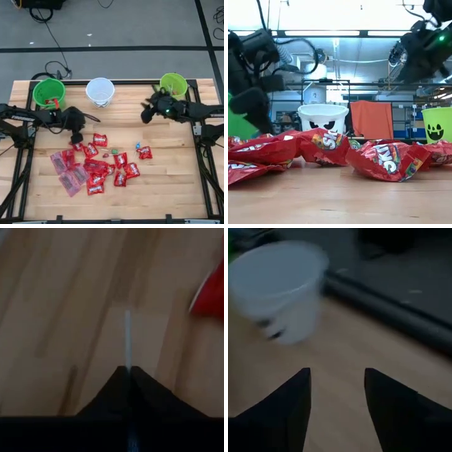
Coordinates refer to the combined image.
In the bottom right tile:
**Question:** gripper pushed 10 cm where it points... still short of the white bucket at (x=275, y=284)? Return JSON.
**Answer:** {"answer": true}

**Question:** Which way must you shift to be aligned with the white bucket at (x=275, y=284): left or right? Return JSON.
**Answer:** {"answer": "left"}

